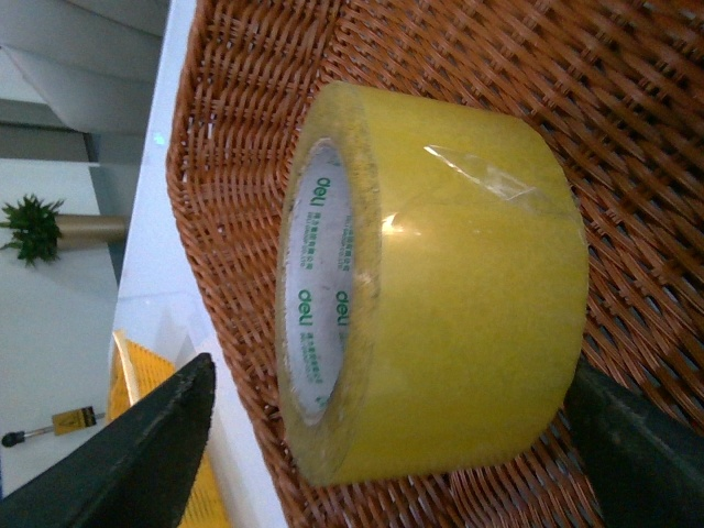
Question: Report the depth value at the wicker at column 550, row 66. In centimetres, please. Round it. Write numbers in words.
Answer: Thirteen centimetres.

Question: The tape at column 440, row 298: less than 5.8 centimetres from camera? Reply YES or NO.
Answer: NO.

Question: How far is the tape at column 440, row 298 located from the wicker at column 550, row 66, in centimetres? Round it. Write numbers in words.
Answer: Nine centimetres.

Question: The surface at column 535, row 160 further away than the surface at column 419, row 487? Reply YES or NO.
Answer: NO.

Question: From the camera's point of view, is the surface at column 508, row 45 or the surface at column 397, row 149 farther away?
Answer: The surface at column 508, row 45.

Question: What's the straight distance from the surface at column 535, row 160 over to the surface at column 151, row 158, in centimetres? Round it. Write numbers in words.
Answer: Fifty-two centimetres.

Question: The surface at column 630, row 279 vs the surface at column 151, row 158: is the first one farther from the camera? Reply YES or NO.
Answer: NO.

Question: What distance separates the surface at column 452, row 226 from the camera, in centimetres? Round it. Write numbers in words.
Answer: Eight centimetres.

